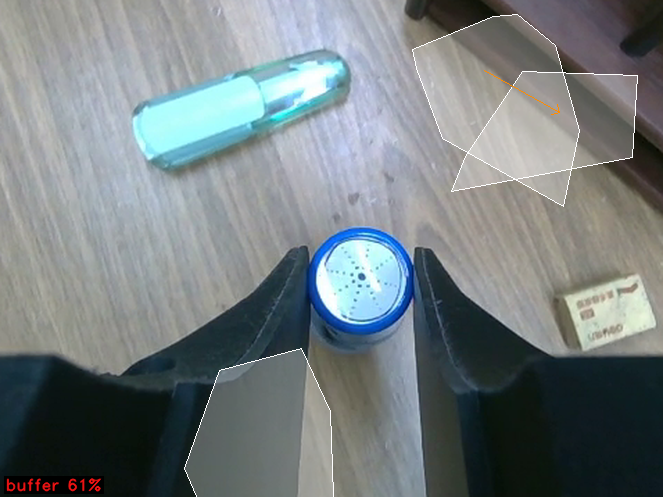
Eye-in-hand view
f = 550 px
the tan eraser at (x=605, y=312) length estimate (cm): 3.5
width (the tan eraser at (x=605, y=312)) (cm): 2.2
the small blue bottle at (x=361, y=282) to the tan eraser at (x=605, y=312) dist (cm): 12.1
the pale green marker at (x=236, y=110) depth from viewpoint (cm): 20.7
